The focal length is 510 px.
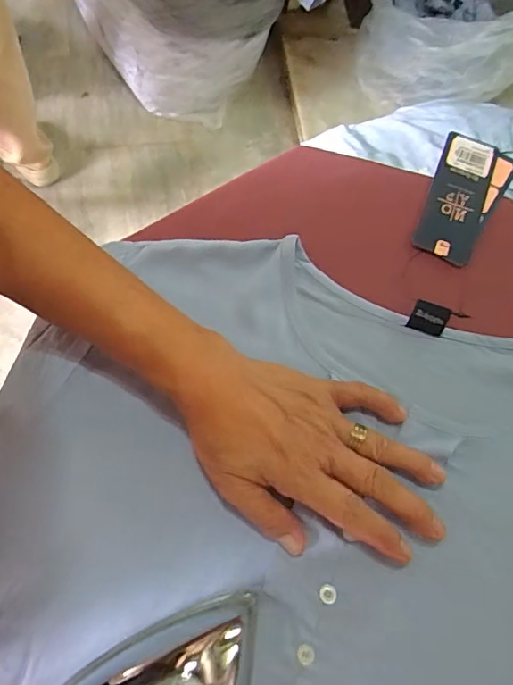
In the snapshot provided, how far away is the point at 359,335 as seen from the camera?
0.366 meters

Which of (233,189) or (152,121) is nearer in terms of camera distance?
(233,189)

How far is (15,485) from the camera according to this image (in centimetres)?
32.7

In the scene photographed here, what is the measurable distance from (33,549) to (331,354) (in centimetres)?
22.9

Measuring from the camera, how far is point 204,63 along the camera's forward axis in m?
1.267

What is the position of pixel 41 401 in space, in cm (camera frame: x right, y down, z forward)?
(-14.5, 3.9, 34.1)

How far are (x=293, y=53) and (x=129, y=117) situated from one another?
19.49 inches

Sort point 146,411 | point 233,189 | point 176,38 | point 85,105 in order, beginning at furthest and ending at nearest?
point 85,105 → point 176,38 → point 233,189 → point 146,411

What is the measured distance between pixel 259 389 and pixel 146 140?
3.853 ft

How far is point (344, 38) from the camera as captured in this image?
1.416 m

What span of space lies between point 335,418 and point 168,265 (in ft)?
0.534

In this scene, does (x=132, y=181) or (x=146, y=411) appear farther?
(x=132, y=181)

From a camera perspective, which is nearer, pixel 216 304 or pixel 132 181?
pixel 216 304

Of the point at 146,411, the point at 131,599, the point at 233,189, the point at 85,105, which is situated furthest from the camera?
the point at 85,105

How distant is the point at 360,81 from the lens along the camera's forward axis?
138.0 centimetres

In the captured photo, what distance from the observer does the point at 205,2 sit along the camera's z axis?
1103 mm

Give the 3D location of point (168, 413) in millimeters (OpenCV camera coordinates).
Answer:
(-59, 47, 342)

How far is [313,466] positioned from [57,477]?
0.166 metres

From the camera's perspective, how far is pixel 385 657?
1.008 ft

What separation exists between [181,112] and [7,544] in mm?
1269

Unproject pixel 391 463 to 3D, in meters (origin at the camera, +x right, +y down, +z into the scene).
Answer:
(0.085, 0.075, 0.321)

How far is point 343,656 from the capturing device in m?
0.302

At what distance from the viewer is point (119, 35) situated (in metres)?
1.216
